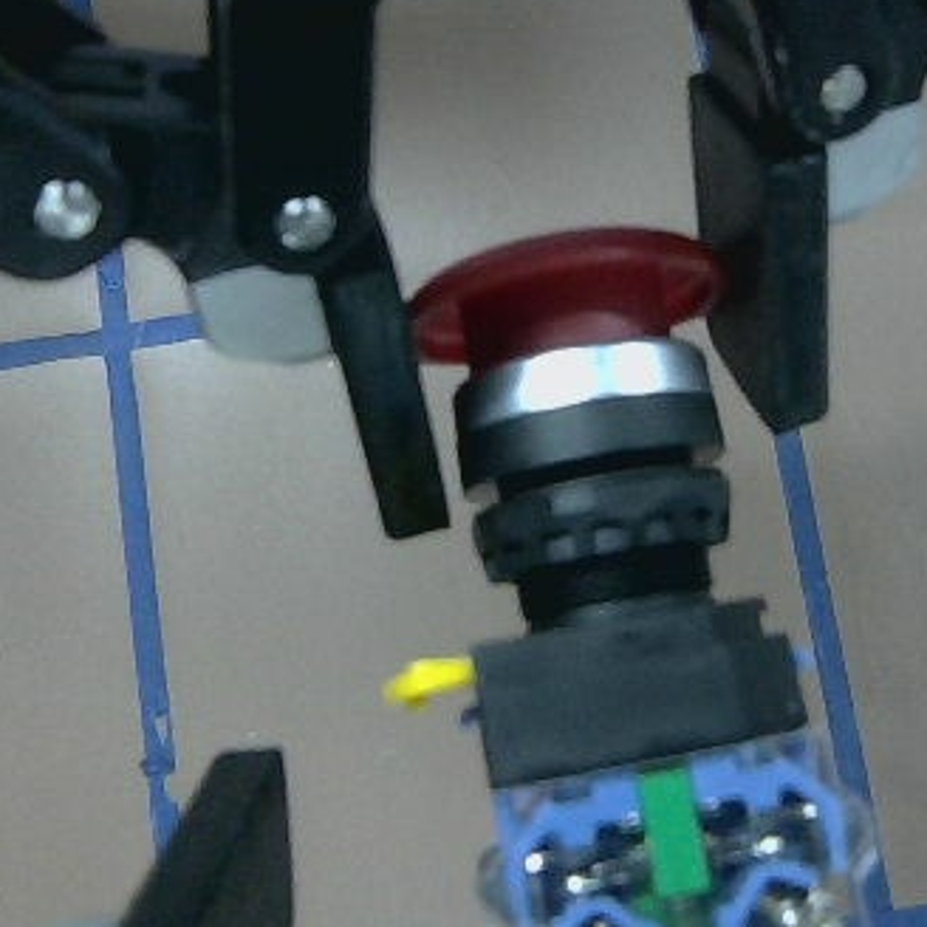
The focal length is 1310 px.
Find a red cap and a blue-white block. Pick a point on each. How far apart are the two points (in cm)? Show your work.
Red cap: pixel (563, 286), depth ≈ 14.0 cm
Blue-white block: pixel (668, 857), depth ≈ 12.5 cm
Offset in the image plane ≈ 5.5 cm
Depth offset = 14.0 - 12.5 = 1.5 cm
Distance = √(offset in the image plane² + depth offset²) = √(5.5² + 1.5²) = 5.7 cm
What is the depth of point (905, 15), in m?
0.131
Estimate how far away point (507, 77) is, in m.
0.508
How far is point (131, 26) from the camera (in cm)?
51.1
